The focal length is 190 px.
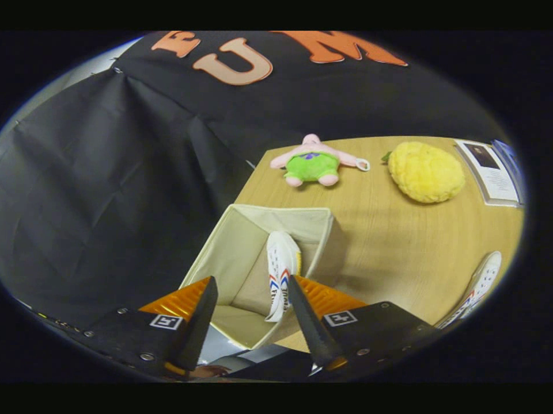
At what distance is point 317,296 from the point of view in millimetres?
110

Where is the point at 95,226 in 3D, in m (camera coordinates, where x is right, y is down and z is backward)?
(-0.822, 0.095, -0.562)

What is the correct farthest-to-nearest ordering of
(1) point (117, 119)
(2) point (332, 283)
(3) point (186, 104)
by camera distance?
(3) point (186, 104), (1) point (117, 119), (2) point (332, 283)

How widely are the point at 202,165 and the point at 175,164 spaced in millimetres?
182

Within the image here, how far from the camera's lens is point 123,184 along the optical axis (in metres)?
0.657

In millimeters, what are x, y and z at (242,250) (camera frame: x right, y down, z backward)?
(-77, 117, -421)

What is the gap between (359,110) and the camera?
590 mm

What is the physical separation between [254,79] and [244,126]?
32.1 centimetres

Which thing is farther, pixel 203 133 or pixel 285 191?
pixel 203 133

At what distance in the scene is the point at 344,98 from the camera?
0.564 m

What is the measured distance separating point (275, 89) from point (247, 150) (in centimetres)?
49.9

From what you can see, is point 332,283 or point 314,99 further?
point 314,99

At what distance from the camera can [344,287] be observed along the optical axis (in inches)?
13.26

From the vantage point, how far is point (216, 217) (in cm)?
116.1

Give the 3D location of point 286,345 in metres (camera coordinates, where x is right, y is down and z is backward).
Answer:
(0.037, 0.356, -0.316)

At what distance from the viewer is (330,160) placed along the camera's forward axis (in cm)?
45.8

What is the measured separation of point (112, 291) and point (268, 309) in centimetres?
91.2

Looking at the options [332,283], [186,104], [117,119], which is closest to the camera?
[332,283]

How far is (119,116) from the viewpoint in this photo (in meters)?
0.538

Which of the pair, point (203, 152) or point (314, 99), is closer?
point (314, 99)

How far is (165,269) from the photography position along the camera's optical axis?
89.2 cm

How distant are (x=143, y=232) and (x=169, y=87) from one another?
87.0 cm

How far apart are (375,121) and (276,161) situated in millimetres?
473
